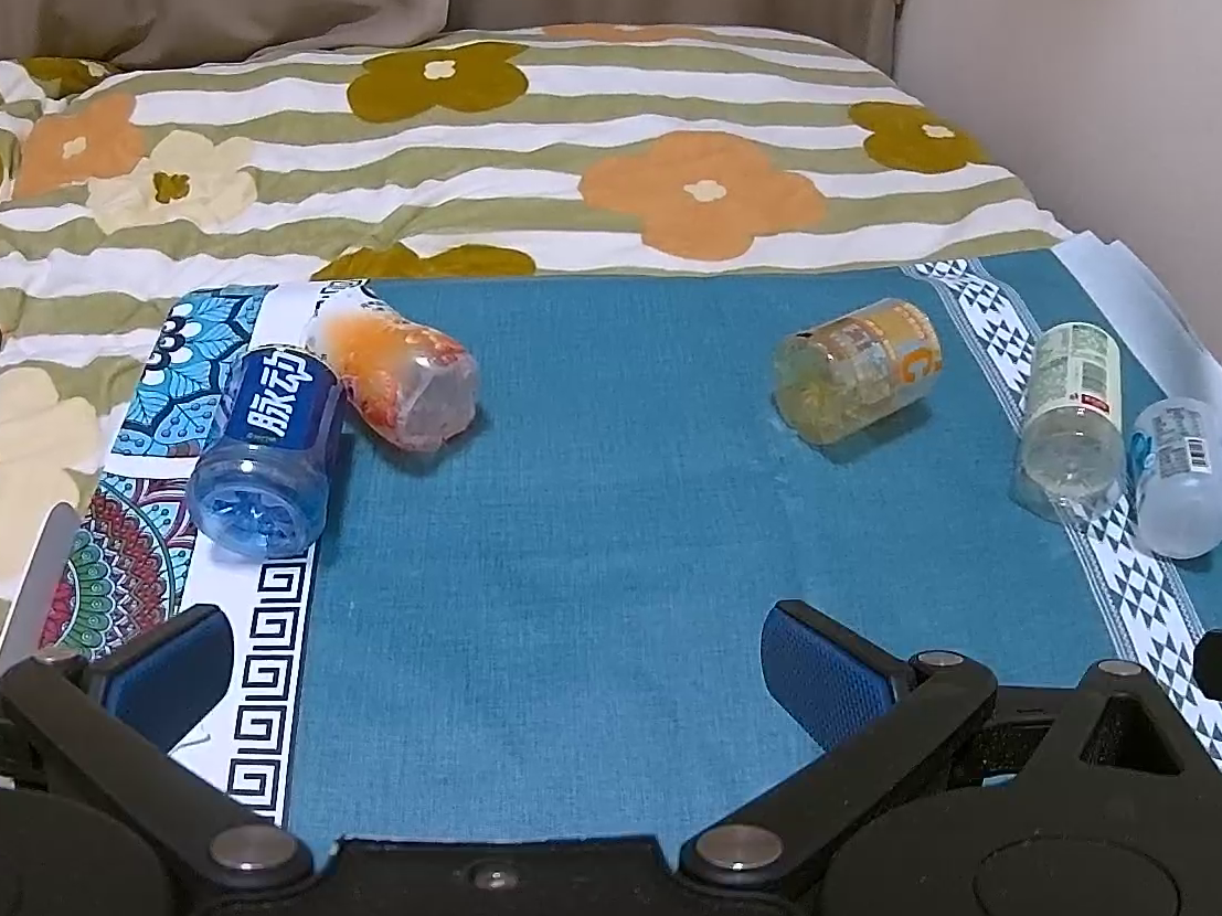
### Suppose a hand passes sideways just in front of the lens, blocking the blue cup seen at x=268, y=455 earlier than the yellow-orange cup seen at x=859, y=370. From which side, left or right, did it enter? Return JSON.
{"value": "left"}

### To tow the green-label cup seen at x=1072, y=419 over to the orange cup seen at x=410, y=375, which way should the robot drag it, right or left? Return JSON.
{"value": "left"}

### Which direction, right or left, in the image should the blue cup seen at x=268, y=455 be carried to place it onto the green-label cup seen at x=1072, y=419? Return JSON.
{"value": "right"}

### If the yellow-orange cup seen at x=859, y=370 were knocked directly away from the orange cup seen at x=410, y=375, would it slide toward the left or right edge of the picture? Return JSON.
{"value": "right"}

